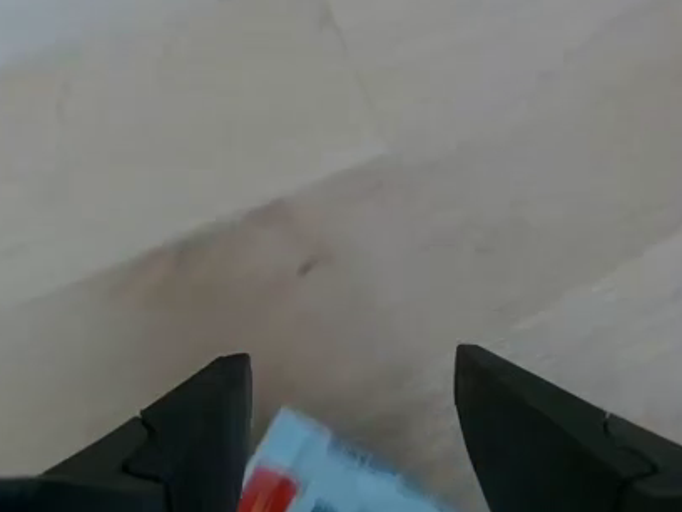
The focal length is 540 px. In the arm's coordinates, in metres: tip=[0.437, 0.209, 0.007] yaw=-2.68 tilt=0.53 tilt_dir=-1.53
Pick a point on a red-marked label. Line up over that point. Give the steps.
Red-marked label: at (330, 502)
Where the gripper would land: (341, 363)
Error right in the picture ≈ -0.004 m
Error up in the picture ≈ -0.028 m
Picture right, in the arm's axes = (cos(yaw), sin(yaw)) = (cos(-2.68), sin(-2.68)) = (-0.895, -0.445)
Picture up, in the arm's axes = (-sin(yaw), cos(yaw)) = (0.445, -0.895)
Move = error right × picture right + error up × picture up = -0.004 × (-0.895, -0.445) + (-0.028) × (0.445, -0.895) = (-0.009, 0.027) m
New position = tip + move = (0.437, 0.209) + (-0.009, 0.027) = (0.428, 0.236) m
Length of the move = √((-0.009)² + 0.027²) = 0.028 m
Already lined up (within 0.02 m)? 0.028 ≥ 0.02, so no
